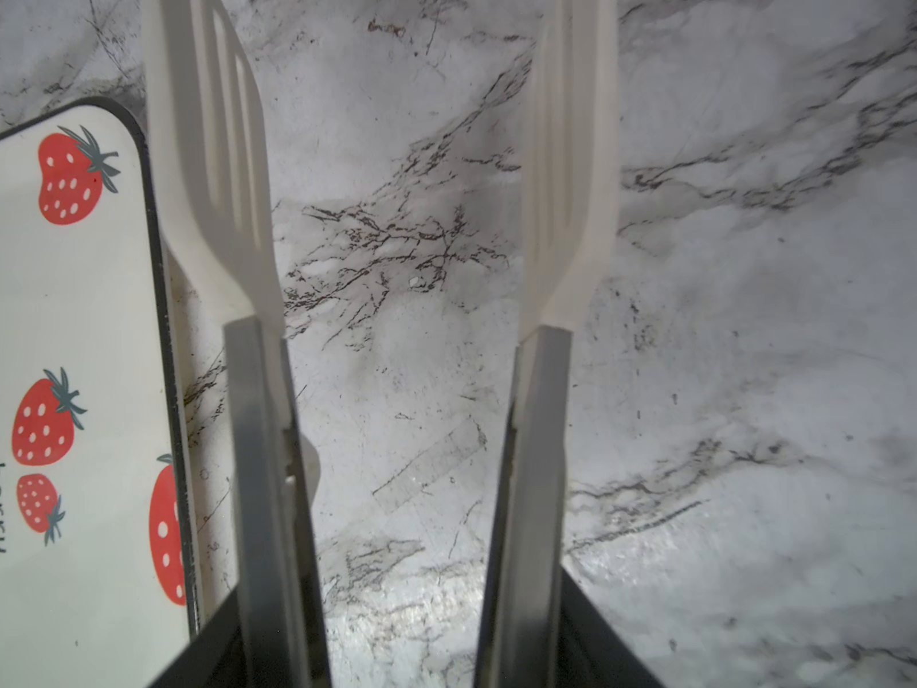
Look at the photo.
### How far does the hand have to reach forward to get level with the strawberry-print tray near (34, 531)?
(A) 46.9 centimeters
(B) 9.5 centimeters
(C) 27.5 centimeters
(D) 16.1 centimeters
(B) 9.5 centimeters

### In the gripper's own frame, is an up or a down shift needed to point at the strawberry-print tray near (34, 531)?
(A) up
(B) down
(B) down

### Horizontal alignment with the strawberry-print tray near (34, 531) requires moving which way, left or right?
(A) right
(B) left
(B) left

